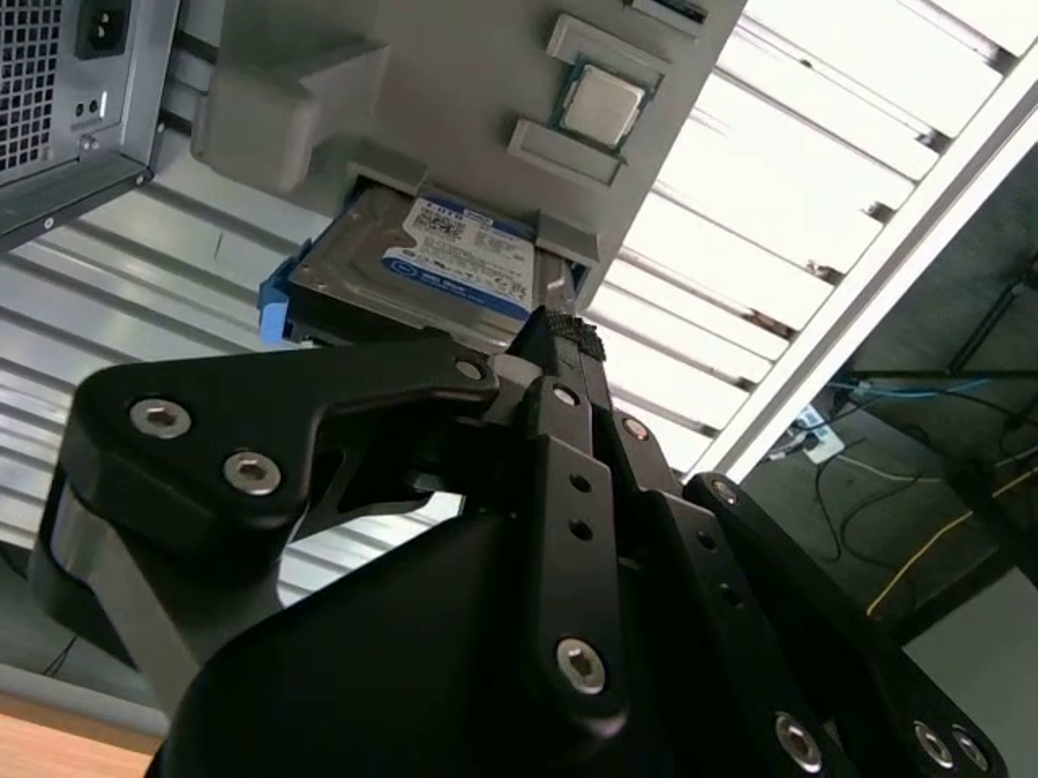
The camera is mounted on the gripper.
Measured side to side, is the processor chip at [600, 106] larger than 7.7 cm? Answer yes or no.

No.

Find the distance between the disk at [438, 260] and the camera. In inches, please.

10.0 in.

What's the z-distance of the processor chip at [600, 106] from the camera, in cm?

29.8 cm.

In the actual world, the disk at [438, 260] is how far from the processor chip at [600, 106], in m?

0.116 m.

